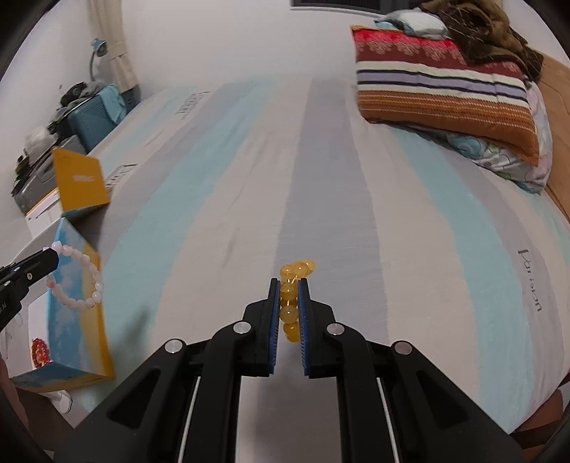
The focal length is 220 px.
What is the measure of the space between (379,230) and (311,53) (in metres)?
0.971

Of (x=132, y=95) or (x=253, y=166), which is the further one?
(x=132, y=95)

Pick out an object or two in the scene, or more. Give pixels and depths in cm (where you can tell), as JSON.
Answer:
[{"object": "striped pillow", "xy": [441, 89], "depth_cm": 43.6}, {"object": "yellow bead bracelet", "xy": [289, 313]}, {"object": "blue suitcase", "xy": [96, 114]}, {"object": "striped bedsheet", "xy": [320, 178], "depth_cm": 42.2}, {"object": "open box", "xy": [76, 320]}]

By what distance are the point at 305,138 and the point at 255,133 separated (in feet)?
0.468

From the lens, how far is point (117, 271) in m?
0.279

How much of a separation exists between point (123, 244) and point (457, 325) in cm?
55.0

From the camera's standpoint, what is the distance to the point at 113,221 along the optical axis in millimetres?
356

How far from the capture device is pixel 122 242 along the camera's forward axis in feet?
1.048

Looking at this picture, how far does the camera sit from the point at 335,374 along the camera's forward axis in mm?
63

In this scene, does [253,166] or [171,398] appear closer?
[171,398]

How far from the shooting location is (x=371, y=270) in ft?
0.922

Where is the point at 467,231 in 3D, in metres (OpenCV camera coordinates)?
(0.329, -0.002, 0.313)

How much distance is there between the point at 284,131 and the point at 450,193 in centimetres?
45.9

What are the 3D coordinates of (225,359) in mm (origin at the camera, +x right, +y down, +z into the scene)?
(-20, 39, 57)

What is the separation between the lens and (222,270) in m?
0.286

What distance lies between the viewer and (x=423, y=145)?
54.2 centimetres

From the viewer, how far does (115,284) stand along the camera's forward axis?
0.866 feet

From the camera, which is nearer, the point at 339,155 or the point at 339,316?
the point at 339,316
